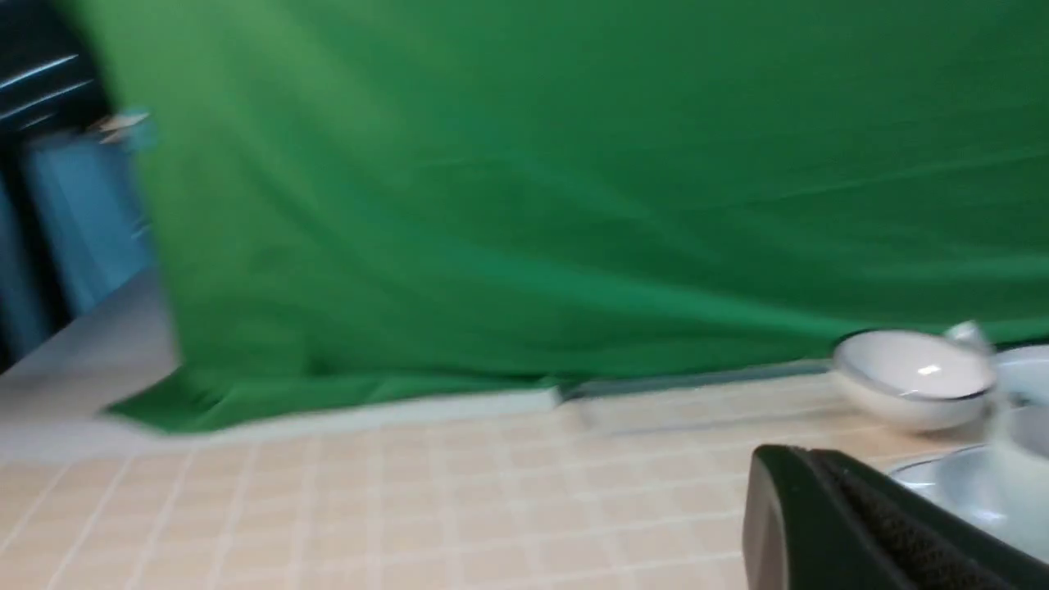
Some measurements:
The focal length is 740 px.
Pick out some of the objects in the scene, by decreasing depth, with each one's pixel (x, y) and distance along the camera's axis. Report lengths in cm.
1. green cloth: [351, 202], 61.8 cm
2. white bowl: [912, 381], 59.7 cm
3. white saucer: [960, 483], 44.2 cm

